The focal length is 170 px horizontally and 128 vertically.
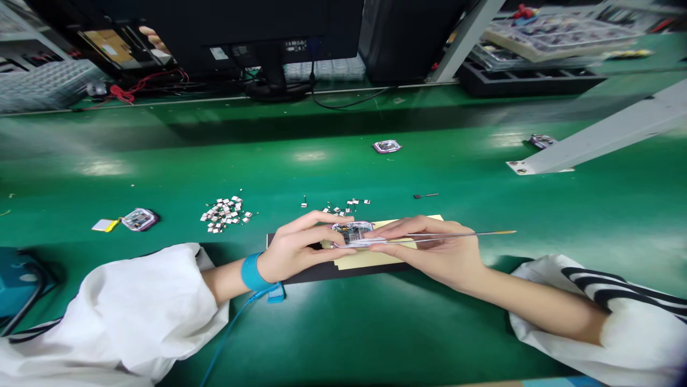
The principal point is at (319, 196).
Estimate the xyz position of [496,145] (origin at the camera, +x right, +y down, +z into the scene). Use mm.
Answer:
(385, -148, 362)

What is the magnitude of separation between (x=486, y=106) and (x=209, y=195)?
736 mm

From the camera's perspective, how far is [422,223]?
144mm

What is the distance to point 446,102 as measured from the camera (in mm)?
484

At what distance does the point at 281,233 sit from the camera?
0.170 meters

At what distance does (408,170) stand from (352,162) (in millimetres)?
107

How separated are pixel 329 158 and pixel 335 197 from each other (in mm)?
123

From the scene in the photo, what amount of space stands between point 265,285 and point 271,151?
0.327 m

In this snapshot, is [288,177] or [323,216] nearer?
[323,216]

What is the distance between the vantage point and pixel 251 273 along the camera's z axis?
0.181m

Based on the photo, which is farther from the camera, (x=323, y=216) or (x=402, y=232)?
(x=323, y=216)

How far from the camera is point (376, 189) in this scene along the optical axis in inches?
11.19

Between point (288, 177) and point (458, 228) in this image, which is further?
point (288, 177)

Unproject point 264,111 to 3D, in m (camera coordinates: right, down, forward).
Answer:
(-0.167, -0.348, 0.511)

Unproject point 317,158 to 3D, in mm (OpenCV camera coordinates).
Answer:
(-4, -106, 347)

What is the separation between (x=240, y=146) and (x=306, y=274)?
0.384 m

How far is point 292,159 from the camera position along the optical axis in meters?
0.346

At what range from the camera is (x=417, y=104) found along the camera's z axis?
0.516 m

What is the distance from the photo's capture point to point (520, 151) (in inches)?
13.19

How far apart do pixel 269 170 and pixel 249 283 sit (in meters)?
0.241

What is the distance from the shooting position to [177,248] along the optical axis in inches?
7.00
